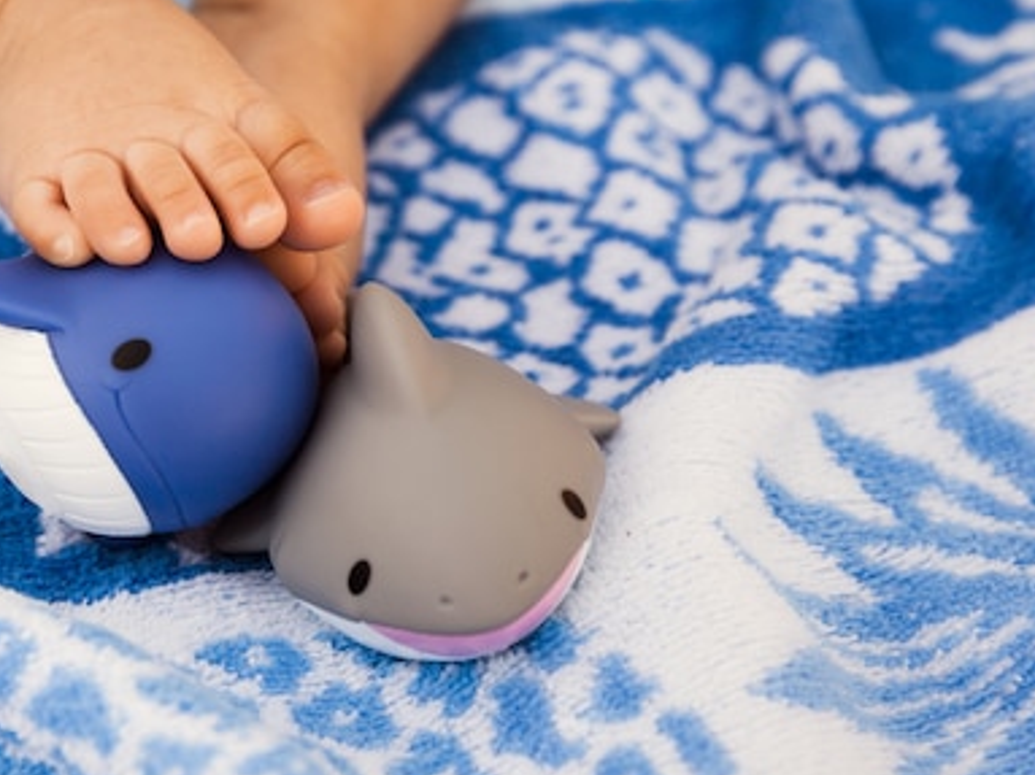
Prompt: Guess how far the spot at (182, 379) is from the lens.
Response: 49.5 cm

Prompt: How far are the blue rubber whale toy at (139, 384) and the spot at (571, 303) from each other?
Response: 15.7 cm

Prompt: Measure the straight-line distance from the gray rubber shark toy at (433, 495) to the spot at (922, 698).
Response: 10.0 cm

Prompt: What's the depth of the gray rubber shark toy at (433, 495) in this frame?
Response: 49.6 cm

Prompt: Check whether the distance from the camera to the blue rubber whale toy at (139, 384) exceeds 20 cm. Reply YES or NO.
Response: YES

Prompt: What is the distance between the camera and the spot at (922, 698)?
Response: 51.7 cm

